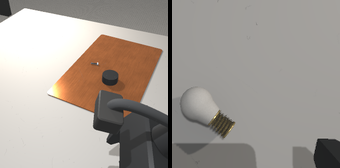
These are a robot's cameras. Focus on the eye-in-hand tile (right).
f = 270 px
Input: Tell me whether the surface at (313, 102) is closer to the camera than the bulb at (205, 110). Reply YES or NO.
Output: NO
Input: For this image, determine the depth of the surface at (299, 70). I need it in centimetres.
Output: 18.6 cm
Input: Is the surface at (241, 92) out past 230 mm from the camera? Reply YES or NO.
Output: NO
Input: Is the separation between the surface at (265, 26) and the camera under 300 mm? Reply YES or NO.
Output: YES
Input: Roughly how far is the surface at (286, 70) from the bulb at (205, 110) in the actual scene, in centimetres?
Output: 6.1 cm
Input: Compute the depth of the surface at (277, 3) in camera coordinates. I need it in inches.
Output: 7.4 in
